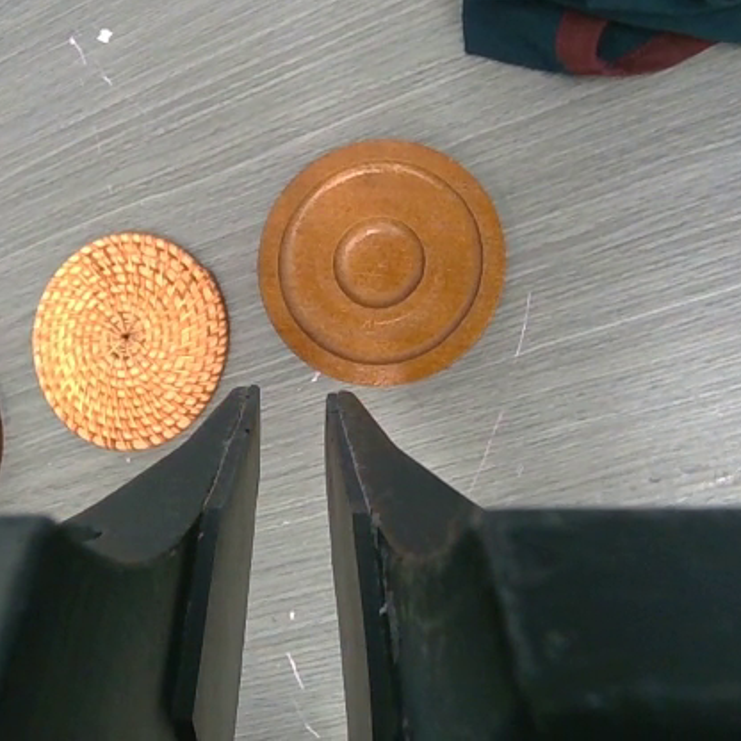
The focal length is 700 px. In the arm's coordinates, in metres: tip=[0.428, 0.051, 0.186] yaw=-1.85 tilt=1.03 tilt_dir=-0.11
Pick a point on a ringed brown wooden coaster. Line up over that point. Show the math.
Ringed brown wooden coaster: at (383, 237)
Spot straight below the gripper: (401, 410)
Error right in the image ≈ -0.004 m
Error up in the image ≈ 0.076 m
Image right, in the arm's axes = (cos(yaw), sin(yaw)) = (cos(-1.85), sin(-1.85)) = (-0.276, -0.961)
Image up, in the arm's axes = (-sin(yaw), cos(yaw)) = (0.961, -0.276)
Move = error right × image right + error up × image up = -0.004 × (-0.276, -0.961) + 0.076 × (0.961, -0.276) = (0.074, -0.017) m
Goal = tip + move = (0.428, 0.051) + (0.074, -0.017) = (0.502, 0.034) m
Length of the move = √(0.074² + (-0.017)²) = 0.076 m
Lined up before moving (within 0.02 m)? 0.076 ≥ 0.02, so no
